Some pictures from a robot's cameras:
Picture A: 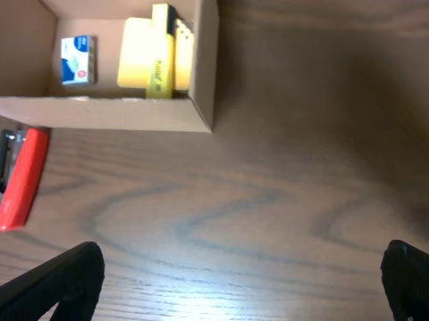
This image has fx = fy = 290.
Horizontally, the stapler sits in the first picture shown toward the left.
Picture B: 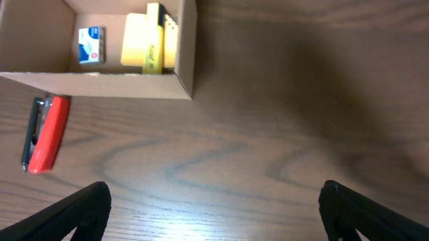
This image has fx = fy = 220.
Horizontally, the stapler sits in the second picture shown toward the left.
